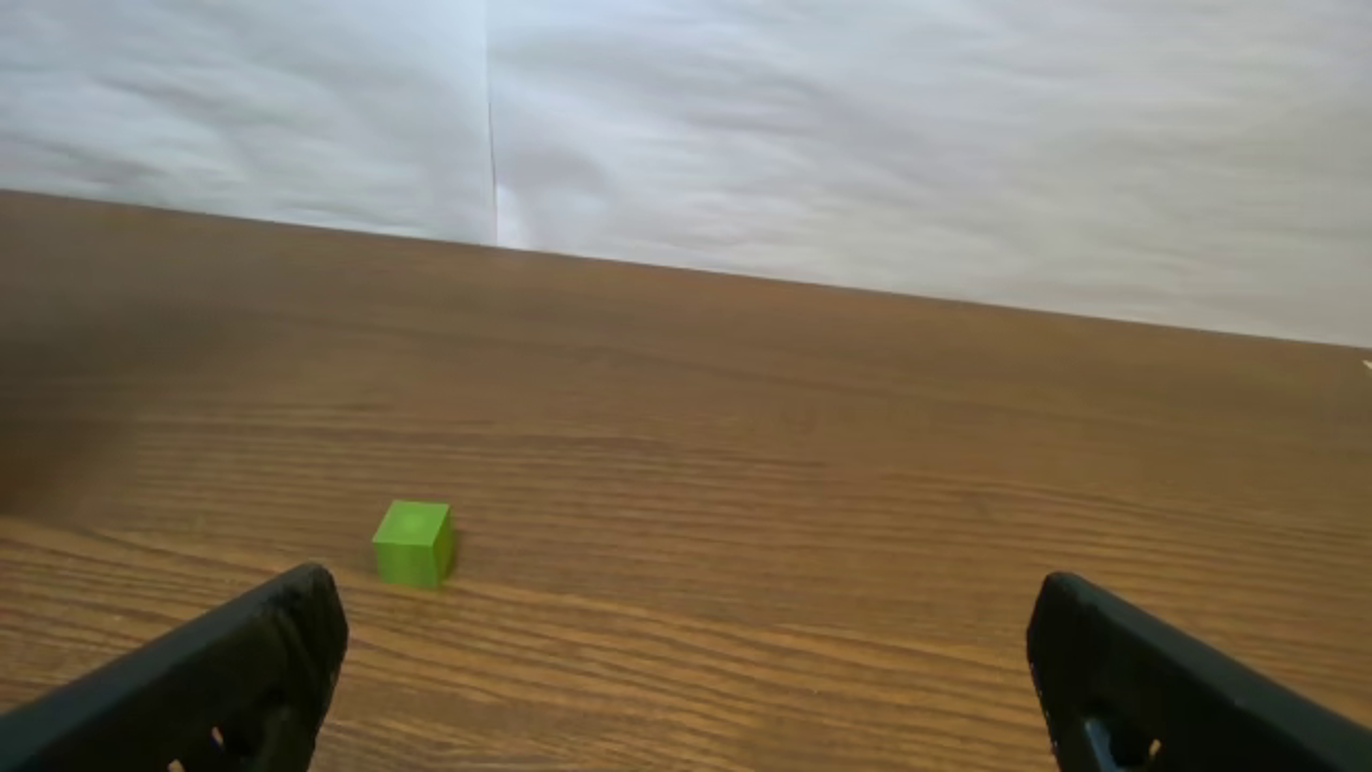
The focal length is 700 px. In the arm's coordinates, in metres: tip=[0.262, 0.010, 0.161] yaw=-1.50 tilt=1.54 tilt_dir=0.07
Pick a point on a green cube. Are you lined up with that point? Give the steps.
Green cube: pixel (412, 539)
Spot straight below the gripper: below the image
Error right in the image: about -0.111 m
Error up in the image: about 0.160 m
Image right, in the arm's axes = (cos(yaw), sin(yaw)) = (cos(-1.50), sin(-1.50)) = (0.071, -0.997)
Image up, in the arm's axes = (-sin(yaw), cos(yaw)) = (0.997, 0.071)
Move = error right * image right + error up * image up = -0.111 * (0.071, -0.997) + 0.160 * (0.997, 0.071) = (0.152, 0.122) m
New position = tip + move = (0.262, 0.010) + (0.152, 0.122) = (0.414, 0.132) m
Distance to move = sqrt(0.152^2 + 0.122^2) = 0.195 m
Lined up (within 0.02 m)? 0.195 >= 0.02, so no
